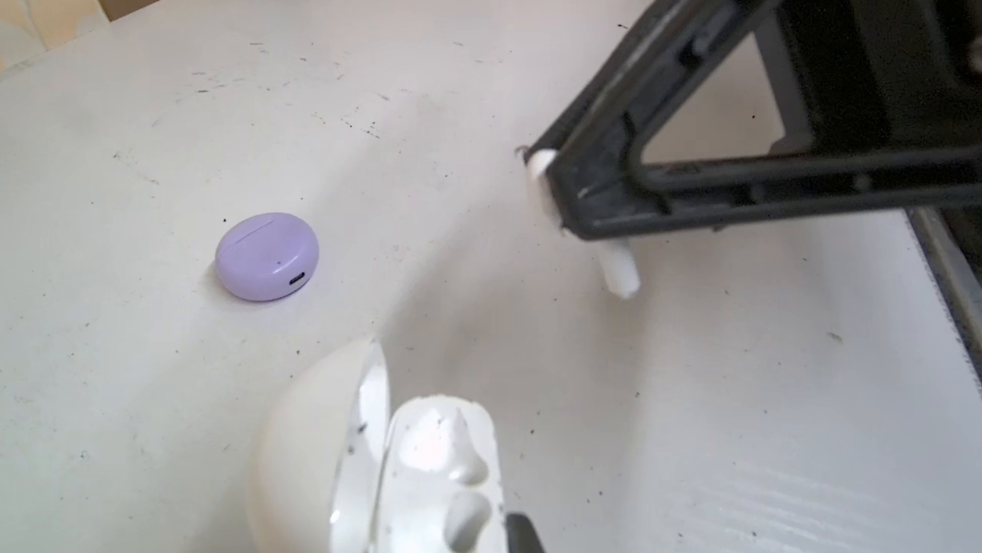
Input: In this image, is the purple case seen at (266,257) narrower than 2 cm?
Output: no
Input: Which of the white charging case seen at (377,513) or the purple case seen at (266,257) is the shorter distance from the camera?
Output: The white charging case is the nearer one.
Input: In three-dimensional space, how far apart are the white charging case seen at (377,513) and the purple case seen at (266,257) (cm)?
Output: About 18.8 cm, straight-line.
